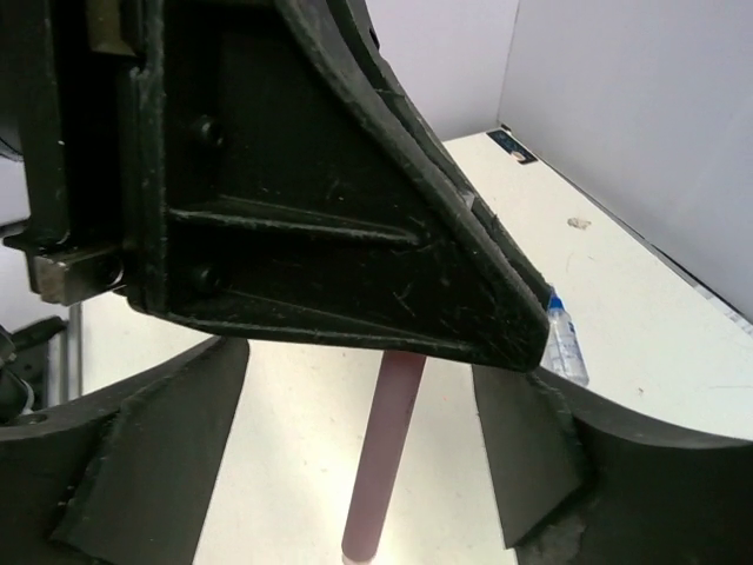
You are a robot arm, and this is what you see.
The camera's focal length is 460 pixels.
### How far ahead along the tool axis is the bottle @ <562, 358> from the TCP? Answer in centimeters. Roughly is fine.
16 cm

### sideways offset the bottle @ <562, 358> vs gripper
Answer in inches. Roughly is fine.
8 in to the right

